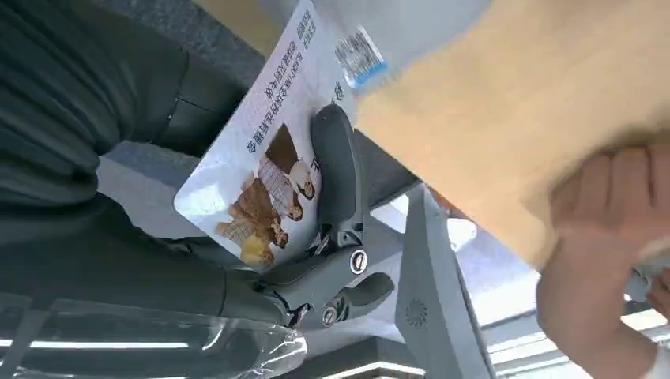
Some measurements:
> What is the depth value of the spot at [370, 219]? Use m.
Around 1.643 metres
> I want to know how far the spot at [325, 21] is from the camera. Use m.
Around 0.151 metres
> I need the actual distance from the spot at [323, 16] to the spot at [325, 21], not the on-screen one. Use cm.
Around 0.2 centimetres
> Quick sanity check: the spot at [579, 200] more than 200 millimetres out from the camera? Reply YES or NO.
YES
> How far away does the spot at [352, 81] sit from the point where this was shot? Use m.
Around 0.174 metres
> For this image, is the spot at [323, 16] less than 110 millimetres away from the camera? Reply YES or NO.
NO
